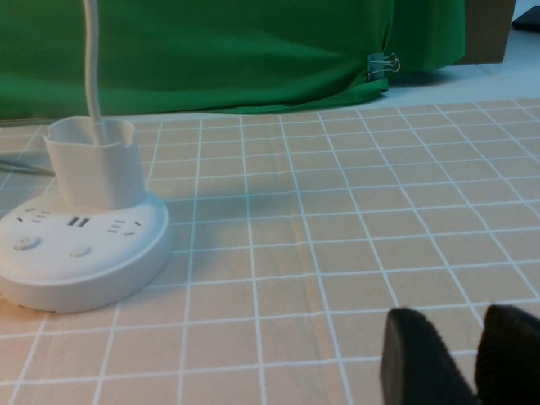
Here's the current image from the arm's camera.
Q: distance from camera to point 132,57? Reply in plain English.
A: Seen from the camera, point 132,57 lies at a depth of 61.2 cm.
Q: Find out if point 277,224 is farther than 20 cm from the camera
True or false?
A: true
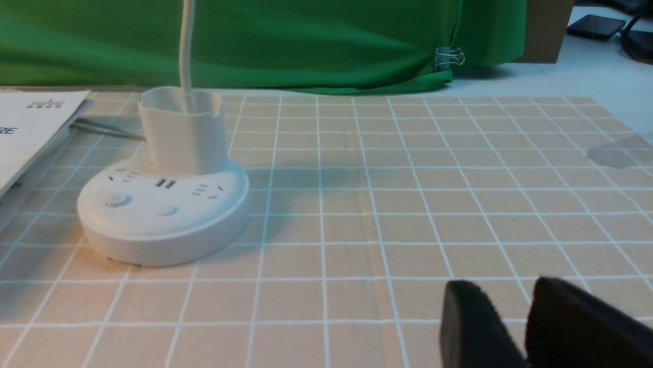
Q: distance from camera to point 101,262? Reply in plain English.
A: Seen from the camera, point 101,262 lies at a depth of 35.1 cm.
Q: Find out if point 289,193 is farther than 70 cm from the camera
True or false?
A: false
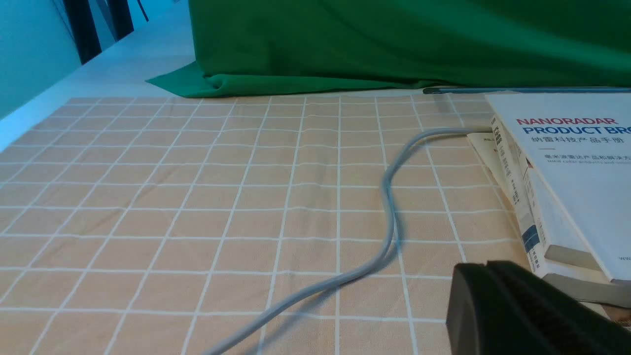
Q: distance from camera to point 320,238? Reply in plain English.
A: Seen from the camera, point 320,238 lies at a depth of 34.3 cm.
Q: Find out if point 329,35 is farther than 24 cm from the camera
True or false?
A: true
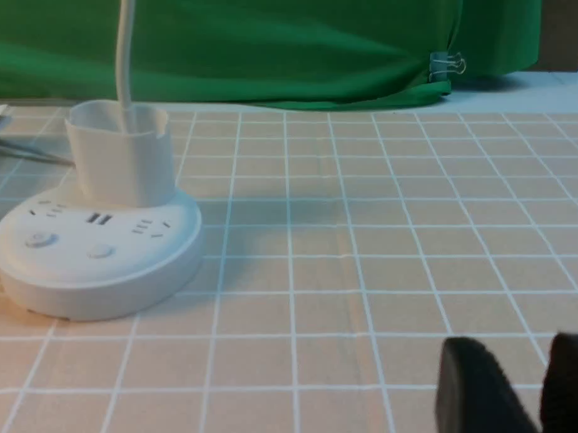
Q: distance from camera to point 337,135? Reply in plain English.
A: Seen from the camera, point 337,135 lies at a depth of 58.0 cm.
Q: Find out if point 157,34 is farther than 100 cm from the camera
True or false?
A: false
